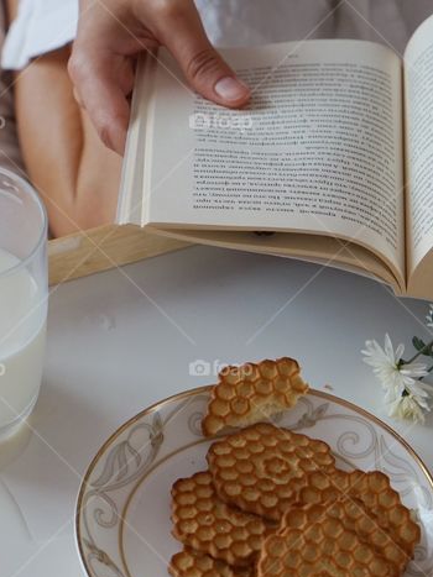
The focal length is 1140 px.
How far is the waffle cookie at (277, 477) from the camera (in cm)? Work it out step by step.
Edges: (207, 466), (336, 466)
Actual size ≈ 9.4 cm
Apparent size = 336 - 207 = 129 px
Distance = focal length × actual size / apparent size = 1140 × 9.4 / 129 = 83.1 cm
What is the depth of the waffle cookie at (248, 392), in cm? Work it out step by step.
Edges: (200, 421), (309, 388)
Actual size ≈ 8.6 cm
Apparent size = √((309 - 200)² + (421 - 388)²) = 114 px
Distance = focal length × actual size / apparent size = 1140 × 8.6 / 114 = 86.0 cm
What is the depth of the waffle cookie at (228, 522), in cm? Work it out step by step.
Edges: (171, 489), (258, 556)
Actual size ≈ 7.8 cm
Apparent size = √((258 - 171)² + (556 - 489)²) = 110 px
Distance = focal length × actual size / apparent size = 1140 × 7.8 / 110 = 80.8 cm
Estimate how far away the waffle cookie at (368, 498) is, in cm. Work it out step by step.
Edges: (307, 480), (421, 537)
Actual size ≈ 9.1 cm
Apparent size = √((421 - 307)² + (537 - 480)²) = 127 px
Distance = focal length × actual size / apparent size = 1140 × 9.1 / 127 = 81.7 cm
